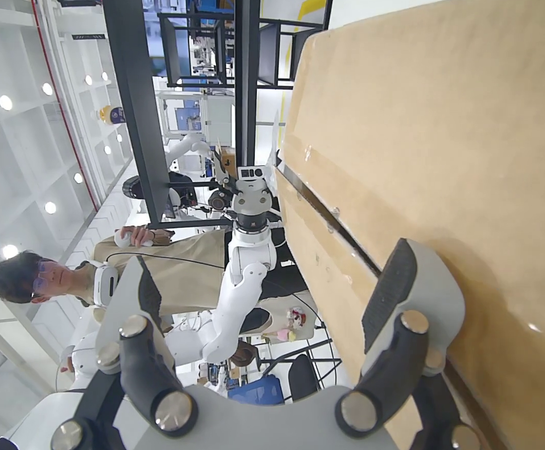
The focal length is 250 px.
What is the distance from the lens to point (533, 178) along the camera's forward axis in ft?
0.196

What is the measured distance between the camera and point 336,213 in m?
0.165

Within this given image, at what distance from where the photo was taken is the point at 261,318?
1228 millimetres

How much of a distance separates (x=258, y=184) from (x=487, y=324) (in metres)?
0.393

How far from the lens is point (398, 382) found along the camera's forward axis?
0.058 metres

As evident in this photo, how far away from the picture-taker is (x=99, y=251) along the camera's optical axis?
97.5 centimetres

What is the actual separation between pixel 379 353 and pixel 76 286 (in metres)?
1.166

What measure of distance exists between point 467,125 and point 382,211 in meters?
0.053

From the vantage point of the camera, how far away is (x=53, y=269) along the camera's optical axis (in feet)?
2.955

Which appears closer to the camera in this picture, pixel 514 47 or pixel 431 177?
pixel 514 47

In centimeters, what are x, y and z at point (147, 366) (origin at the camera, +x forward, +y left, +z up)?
(6.6, 3.3, -3.8)

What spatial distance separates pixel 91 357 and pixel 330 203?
0.596m

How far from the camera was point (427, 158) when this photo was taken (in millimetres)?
95

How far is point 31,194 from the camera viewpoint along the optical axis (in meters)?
4.367

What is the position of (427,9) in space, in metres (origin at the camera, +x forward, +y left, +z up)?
(0.095, -0.064, 0.090)

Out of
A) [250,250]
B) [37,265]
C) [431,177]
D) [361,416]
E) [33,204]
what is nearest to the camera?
[361,416]

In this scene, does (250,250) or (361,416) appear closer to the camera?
(361,416)

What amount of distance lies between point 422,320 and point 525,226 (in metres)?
0.039

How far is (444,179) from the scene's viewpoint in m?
0.088

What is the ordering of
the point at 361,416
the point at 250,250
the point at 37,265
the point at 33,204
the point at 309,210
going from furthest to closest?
the point at 33,204, the point at 37,265, the point at 250,250, the point at 309,210, the point at 361,416

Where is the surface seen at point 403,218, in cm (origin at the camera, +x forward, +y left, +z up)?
(10.9, -5.9, 0.2)

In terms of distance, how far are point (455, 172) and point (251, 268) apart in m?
0.456

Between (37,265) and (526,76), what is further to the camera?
(37,265)
